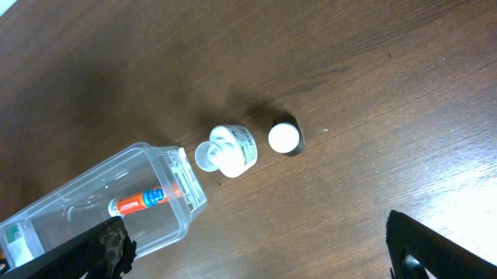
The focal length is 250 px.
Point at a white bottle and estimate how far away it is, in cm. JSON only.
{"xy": [227, 154], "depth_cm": 27.3}
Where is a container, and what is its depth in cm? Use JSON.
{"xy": [78, 204], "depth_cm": 47.1}
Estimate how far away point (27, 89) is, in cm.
48.6
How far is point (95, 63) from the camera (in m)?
0.439
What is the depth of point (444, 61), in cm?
30.5
